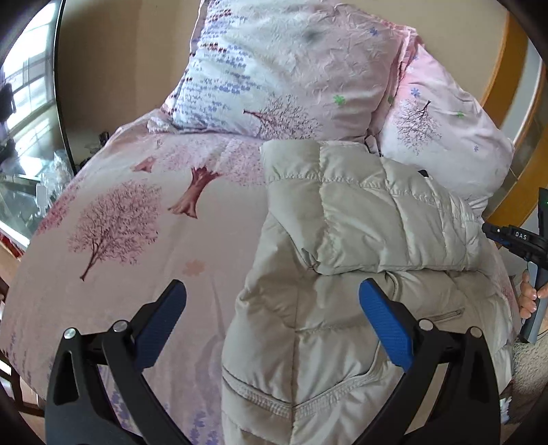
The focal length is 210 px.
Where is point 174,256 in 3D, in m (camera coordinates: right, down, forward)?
(-0.105, 0.035, 0.206)

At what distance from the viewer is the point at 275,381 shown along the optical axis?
12.0cm

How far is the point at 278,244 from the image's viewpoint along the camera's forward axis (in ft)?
0.60

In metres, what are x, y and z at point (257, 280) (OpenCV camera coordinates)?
(-0.013, 0.047, 0.167)

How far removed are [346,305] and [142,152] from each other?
0.38 m

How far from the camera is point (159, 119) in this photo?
1.152 ft

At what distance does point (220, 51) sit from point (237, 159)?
9.28 inches

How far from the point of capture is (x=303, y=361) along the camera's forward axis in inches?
5.29

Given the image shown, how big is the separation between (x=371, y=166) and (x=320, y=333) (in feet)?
0.74

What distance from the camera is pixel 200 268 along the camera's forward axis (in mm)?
205

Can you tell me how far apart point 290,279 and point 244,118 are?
0.30m

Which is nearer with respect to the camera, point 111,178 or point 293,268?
point 293,268

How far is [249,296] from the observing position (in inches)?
6.24

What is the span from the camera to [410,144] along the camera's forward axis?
399 mm

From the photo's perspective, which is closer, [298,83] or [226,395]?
[226,395]

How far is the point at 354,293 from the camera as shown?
0.584ft

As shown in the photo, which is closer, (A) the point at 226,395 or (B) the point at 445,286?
(A) the point at 226,395
